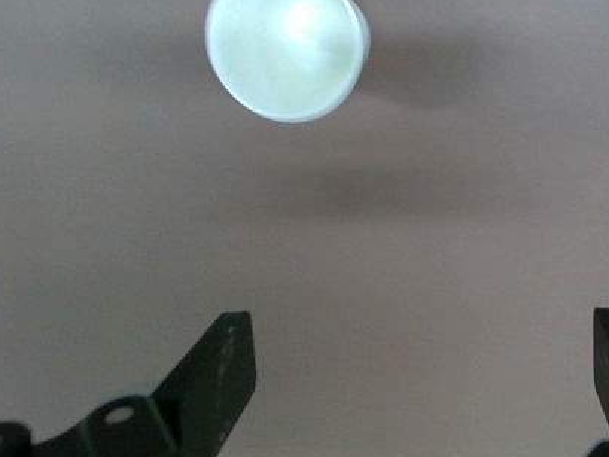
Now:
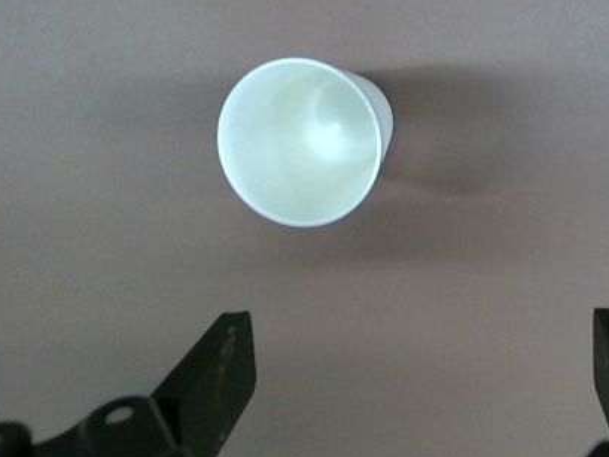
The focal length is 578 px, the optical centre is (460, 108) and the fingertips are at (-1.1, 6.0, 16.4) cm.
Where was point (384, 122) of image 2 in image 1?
[363, 33]
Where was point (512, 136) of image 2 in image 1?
[480, 56]
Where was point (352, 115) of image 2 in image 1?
[333, 24]
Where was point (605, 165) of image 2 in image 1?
[561, 88]
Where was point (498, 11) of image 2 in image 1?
out of view
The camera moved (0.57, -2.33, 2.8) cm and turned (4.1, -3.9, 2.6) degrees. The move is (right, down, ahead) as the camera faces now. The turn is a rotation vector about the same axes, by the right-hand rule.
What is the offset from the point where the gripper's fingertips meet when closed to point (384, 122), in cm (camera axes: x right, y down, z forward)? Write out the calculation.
In image 1: (363, 33)
Lens distortion: small
Corrected for the turn = (363, 33) rotated by (-4.1, 3.9, -2.6) degrees = (401, 79)
Disparity in y = 79 - 122 = -43 px
Pixels from centre = 79 - 108 = -29 px
Depth = (focal length · move down - pixels from centre · move ahead) / disparity = (578 · (-2.33) - (-29) · 2.8) / (-43) = (-1346.74 - (-81.2)) / (-43) = -1265.54 / (-43) = 29.4 cm
Right of the camera = (x - centre x) · depth / focal length = (384 - 460) · 29.4 / 578 = -3.9 cm
Down from the camera = (y - centre y) · depth / focal length = (122 - 108) · 29.4 / 578 = 0.7 cm
Offset = (right, down, depth) - fingertips = (-3.9, 0.7, 29.4) - (-1.1, 6.0, 16.4) = (-2.8, -5.3, 13.0) cm
Would the fingertips close on that exact spot? no
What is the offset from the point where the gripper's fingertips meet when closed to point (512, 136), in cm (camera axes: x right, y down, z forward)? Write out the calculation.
In image 1: (480, 56)
Lens distortion: small
Corrected for the turn = (480, 56) rotated by (-4.1, 3.9, -2.6) degrees = (518, 96)
Disparity in y = 96 - 136 = -40 px
Pixels from centre = 96 - 108 = -12 px
Depth = (focal length · move down - pixels from centre · move ahead) / disparity = (578 · (-2.33) - (-12) · 2.8) / (-40) = (-1346.74 - (-33.6)) / (-40) = -1313.14 / (-40) = 32.8 cm
Right of the camera = (x - centre x) · depth / focal length = (512 - 460) · 32.8 / 578 = 3.0 cm
Down from the camera = (y - centre y) · depth / focal length = (136 - 108) · 32.8 / 578 = 1.6 cm
Offset = (right, down, depth) - fingertips = (3.0, 1.6, 32.8) - (-1.1, 6.0, 16.4) = (4.1, -4.4, 16.4) cm
Would the fingertips close on that exact spot? no
